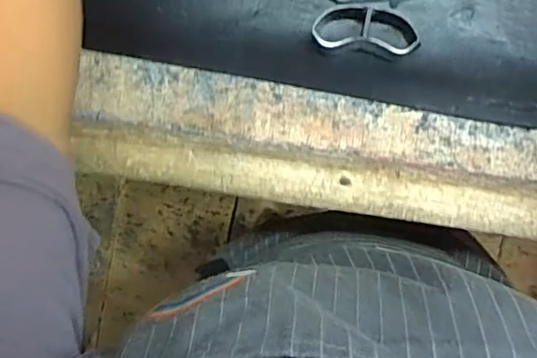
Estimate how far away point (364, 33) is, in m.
0.45
